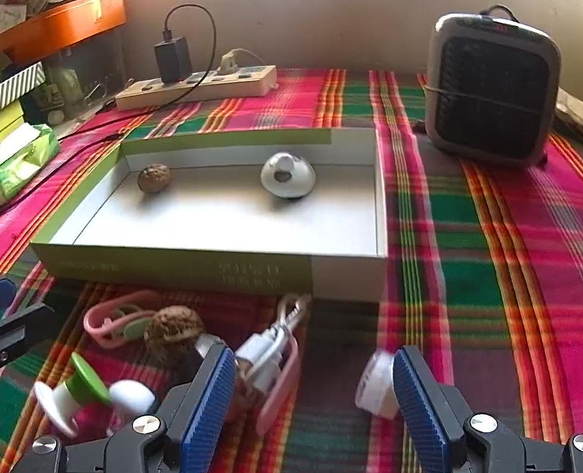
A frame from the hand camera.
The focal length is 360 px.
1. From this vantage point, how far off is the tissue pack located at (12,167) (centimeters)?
Around 34 centimetres
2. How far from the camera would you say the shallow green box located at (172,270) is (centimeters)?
Around 20 centimetres
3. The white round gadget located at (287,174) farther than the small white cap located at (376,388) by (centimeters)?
Around 13 centimetres
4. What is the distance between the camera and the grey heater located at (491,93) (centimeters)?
Around 25 centimetres
